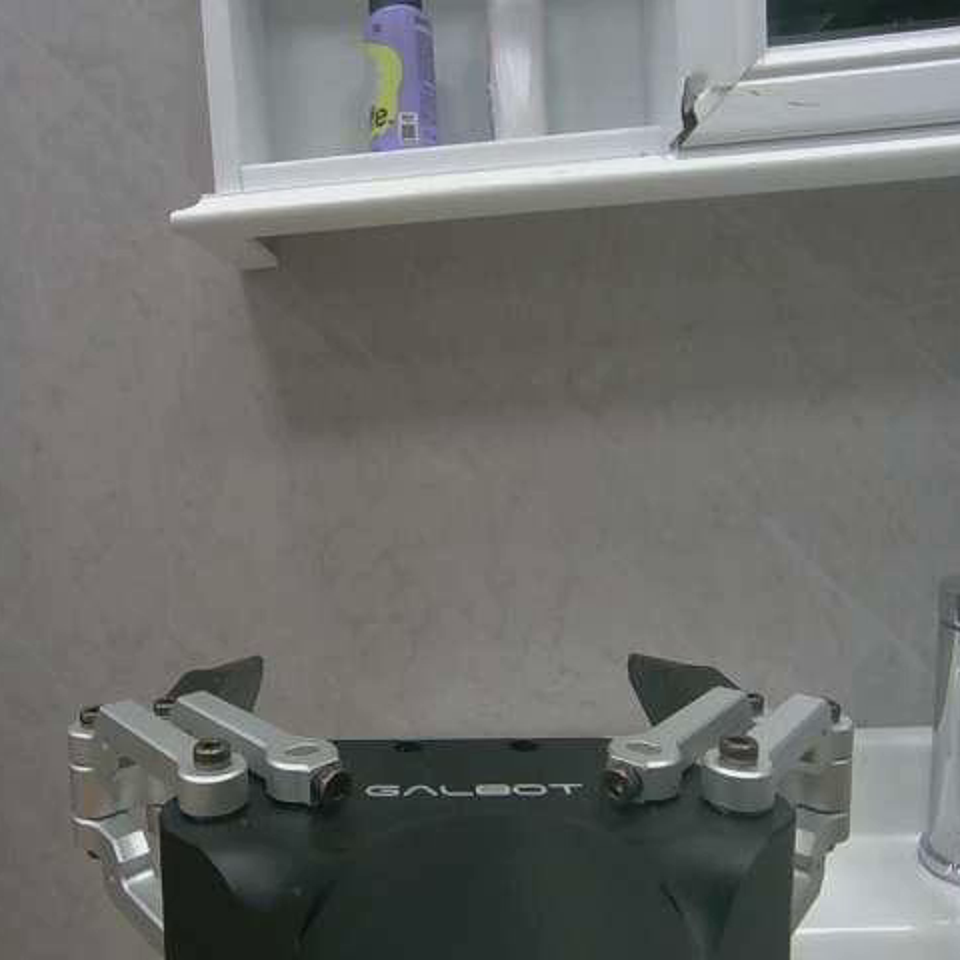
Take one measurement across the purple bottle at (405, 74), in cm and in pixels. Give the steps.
True size ≈ 3.7 cm
Endpoints: (376, 76), (434, 73)
Size in pixels = √((434 − 376)² + (76 − 73)²) = 58 px
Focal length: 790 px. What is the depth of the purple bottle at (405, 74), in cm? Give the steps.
Distance = focal length × true size / size in pixels = 790 × 3.7 / 58 = 50.4 cm
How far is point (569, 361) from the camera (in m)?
0.568
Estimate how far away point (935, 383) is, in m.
0.545
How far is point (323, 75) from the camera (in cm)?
56.6
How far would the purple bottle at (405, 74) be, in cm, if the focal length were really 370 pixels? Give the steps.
Distance = focal length × true size / size in pixels = 370 × 3.7 / 58 = 23.6 cm
